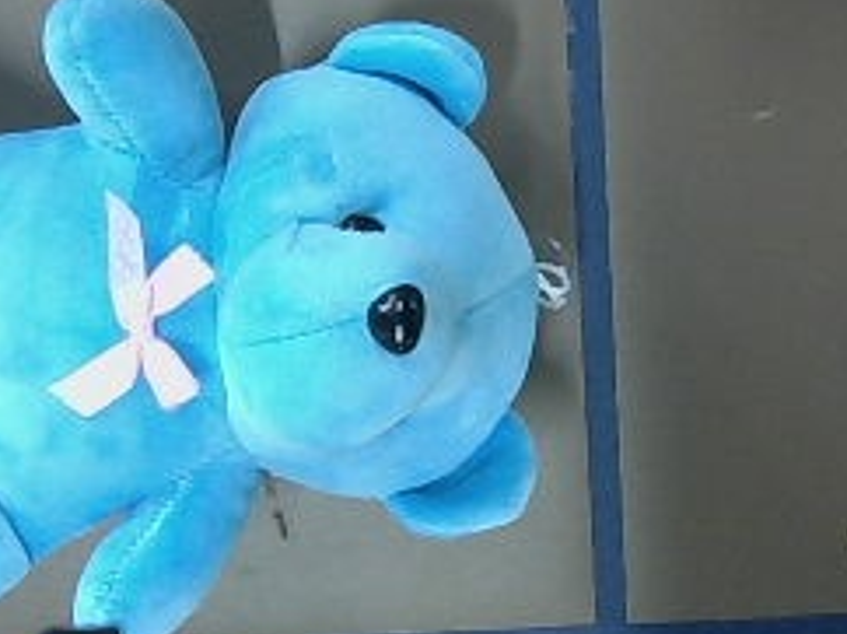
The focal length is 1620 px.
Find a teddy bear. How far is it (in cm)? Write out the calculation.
Pixel: (148, 317)
Endpoints: (52, 7), (213, 580)
Span in the image = √((213 − 52)² + (580 − 7)²) = 595 px
Physical span ≈ 15.7 cm
Distance = focal length × physical span / span in the image = 1620 × 15.7 / 595 = 42.7 cm
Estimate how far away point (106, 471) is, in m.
0.432
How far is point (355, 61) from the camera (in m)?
0.443
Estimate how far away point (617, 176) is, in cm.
47.2
